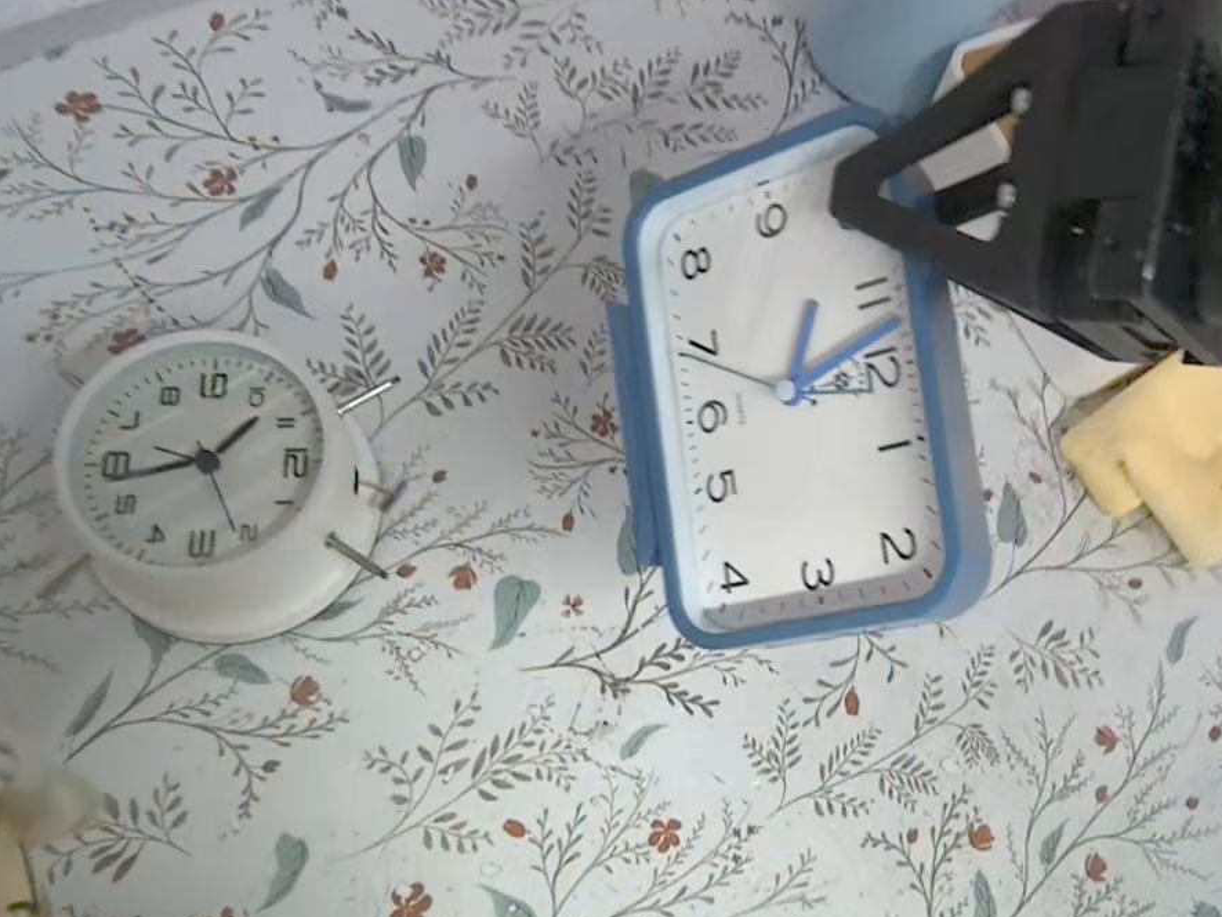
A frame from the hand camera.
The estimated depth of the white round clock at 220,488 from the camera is 0.350 metres.
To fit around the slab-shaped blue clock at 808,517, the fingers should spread 0.111 metres.
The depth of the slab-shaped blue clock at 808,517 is 0.294 metres.
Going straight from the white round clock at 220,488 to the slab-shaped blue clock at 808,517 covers 0.225 metres.
